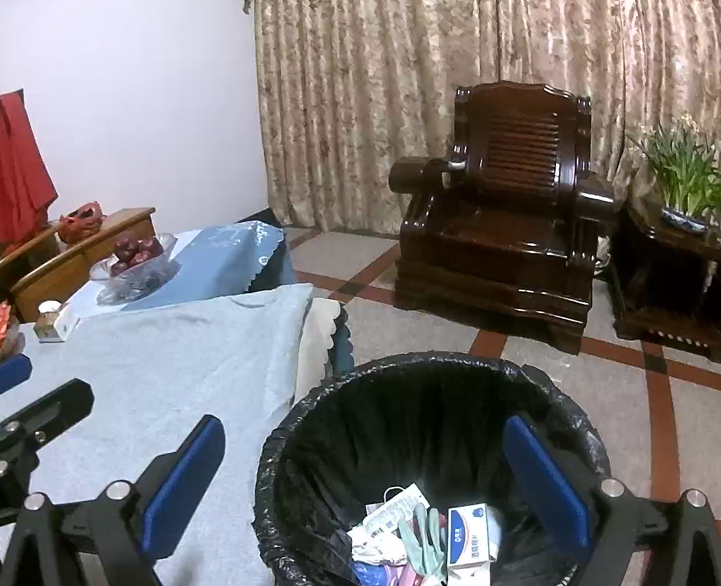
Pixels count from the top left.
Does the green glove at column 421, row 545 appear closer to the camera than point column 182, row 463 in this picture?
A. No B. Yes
A
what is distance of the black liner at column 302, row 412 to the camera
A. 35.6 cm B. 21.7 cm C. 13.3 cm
A
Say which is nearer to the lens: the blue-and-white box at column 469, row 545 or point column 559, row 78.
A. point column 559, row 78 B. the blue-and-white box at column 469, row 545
B
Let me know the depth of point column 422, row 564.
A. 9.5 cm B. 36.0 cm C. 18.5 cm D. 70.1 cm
B
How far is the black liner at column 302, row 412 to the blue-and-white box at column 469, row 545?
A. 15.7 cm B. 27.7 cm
B
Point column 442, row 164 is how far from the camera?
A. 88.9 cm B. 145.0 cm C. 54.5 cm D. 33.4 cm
B
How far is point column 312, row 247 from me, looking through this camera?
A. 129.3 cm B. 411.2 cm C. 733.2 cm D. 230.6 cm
D
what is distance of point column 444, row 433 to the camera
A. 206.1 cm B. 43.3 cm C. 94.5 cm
B
